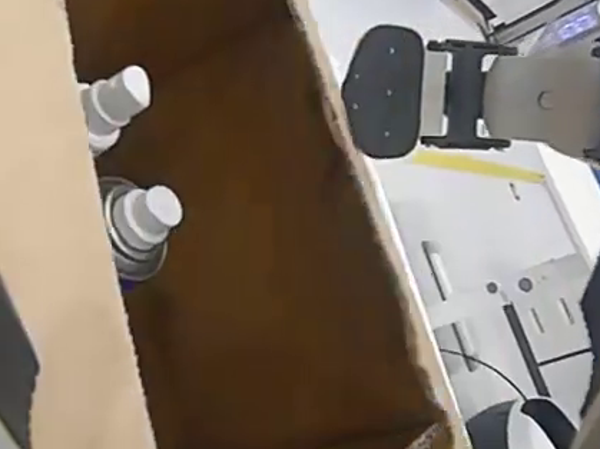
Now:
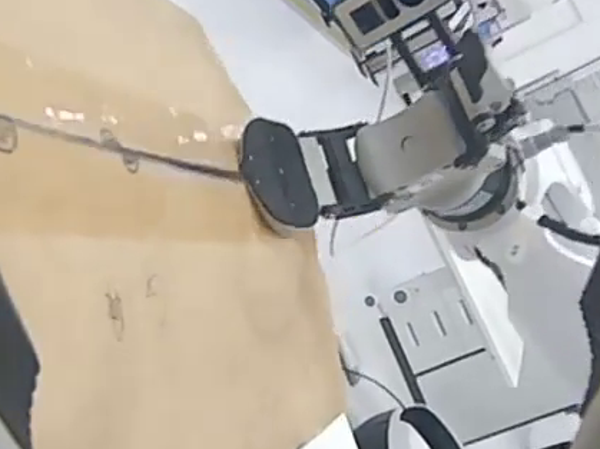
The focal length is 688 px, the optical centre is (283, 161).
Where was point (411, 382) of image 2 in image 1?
[535, 372]
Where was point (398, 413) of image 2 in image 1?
[519, 405]
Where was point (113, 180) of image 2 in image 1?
moved
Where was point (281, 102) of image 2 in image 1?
hidden
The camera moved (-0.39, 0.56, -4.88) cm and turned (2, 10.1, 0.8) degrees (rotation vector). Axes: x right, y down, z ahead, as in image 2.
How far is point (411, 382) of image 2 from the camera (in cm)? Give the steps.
In image 1: (535, 372)
Lens distortion: small
Without the rotation = (535, 372) rotated by (-2, -10.1, -0.8) degrees = (409, 385)
Shift in y = 385 − 382 = 3 px, too small to triangulate
Estimated depth ≈ 321.9 cm
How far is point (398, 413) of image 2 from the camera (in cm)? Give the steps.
In image 1: (519, 405)
Lens distortion: small
Without the rotation = (519, 405) rotated by (-2, -10.1, -0.8) degrees = (395, 419)
Shift in y = 419 − 413 = 6 px, too small to triangulate
Estimated depth ≈ 209.3 cm
